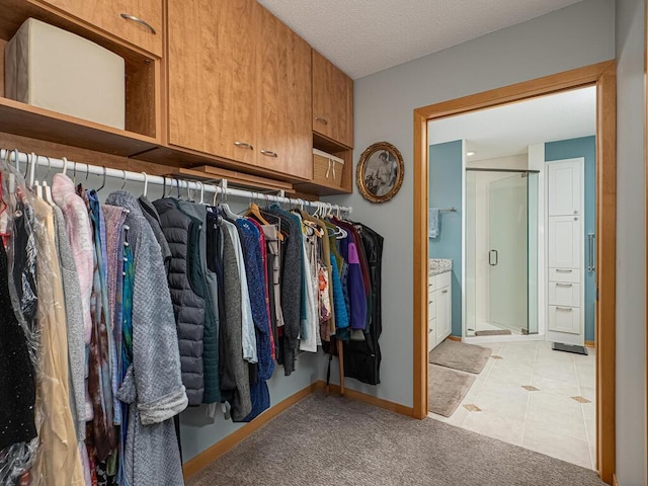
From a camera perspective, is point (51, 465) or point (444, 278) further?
point (444, 278)

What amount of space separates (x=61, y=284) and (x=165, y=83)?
0.87 m

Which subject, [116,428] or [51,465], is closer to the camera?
[51,465]

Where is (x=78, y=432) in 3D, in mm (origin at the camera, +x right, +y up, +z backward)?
(-711, -550, -955)

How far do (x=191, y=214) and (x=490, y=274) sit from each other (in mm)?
4446

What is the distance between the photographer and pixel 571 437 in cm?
214

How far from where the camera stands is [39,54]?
40.7 inches

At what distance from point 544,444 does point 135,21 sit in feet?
10.1

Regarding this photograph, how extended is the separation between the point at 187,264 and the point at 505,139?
4.16 meters

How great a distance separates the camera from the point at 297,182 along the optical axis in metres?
2.20

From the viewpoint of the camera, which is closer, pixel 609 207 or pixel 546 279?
pixel 609 207

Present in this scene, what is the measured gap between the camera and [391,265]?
247 cm

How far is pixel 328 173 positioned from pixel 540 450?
7.33 ft

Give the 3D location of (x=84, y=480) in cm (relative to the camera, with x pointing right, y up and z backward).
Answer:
(-70, -69, -96)

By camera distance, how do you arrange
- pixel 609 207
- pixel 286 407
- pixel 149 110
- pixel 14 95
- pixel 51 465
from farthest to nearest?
1. pixel 286 407
2. pixel 609 207
3. pixel 149 110
4. pixel 14 95
5. pixel 51 465

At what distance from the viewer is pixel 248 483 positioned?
1.73 meters

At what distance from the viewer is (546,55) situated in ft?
6.17

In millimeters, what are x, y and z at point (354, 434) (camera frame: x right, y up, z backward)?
(201, -1249, -2146)

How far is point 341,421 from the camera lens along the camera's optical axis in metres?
2.30

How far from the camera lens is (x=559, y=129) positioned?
3715mm

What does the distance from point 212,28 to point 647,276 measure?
195cm

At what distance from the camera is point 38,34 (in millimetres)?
1030

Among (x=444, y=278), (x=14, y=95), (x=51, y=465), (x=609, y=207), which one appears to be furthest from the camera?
(x=444, y=278)
